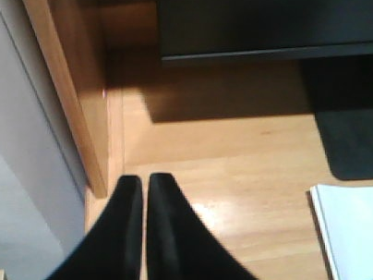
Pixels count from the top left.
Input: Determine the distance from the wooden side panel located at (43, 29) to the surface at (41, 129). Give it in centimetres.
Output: approx 26.0 centimetres
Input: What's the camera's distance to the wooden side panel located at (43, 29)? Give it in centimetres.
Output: About 27.6 centimetres.
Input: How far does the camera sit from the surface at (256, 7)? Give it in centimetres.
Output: Depth: 35.6 centimetres.
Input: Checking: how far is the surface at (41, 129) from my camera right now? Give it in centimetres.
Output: Somewhere near 51.7 centimetres.
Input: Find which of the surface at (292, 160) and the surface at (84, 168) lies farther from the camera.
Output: It would be the surface at (292, 160).
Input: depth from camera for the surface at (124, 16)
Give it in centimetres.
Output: Maybe 55.8 centimetres.
